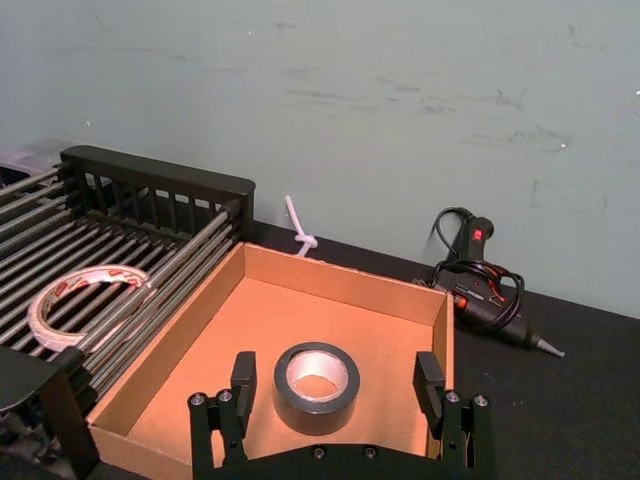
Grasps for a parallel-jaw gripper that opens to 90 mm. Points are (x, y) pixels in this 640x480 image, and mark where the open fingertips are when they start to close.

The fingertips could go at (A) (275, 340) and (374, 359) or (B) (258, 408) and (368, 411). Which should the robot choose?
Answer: B

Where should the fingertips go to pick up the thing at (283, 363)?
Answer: [[258, 385], [370, 400]]

